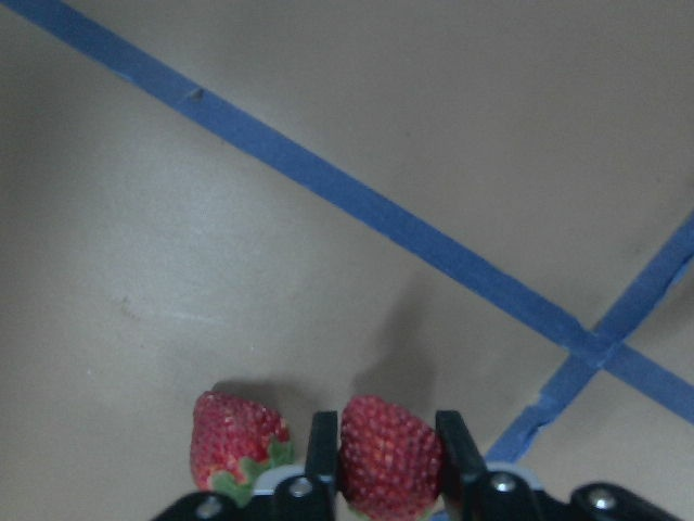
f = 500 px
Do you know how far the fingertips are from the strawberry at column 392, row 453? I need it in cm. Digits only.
3.7
